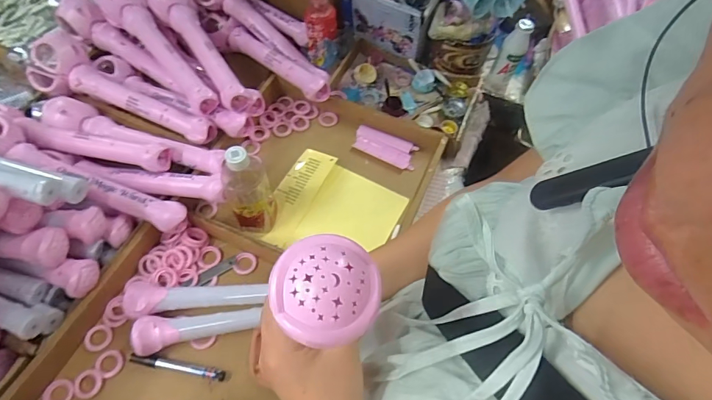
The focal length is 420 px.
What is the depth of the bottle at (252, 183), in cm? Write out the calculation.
Endpoints: (234, 145), (261, 232)
True size ~ 14.2 cm
Apparent size = sqrt((261 - 234)**2 + (232 - 145)**2) = 91 px
Depth = focal length * true size / apparent size = 420 * 14.2 / 91 = 65.5 cm
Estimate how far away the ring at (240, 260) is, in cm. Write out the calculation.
Endpoints: (232, 266), (256, 266)
True size ~ 4.0 cm
Apparent size = 256 - 232 = 24 px
Depth = focal length * true size / apparent size = 420 * 4.0 / 24 = 70.0 cm
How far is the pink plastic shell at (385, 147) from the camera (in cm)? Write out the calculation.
Endpoints: (356, 134), (411, 157)
True size ~ 11.9 cm
Apparent size = sqrt((411 - 356)**2 + (157 - 134)**2) = 60 px
Depth = focal length * true size / apparent size = 420 * 11.9 / 60 = 83.3 cm
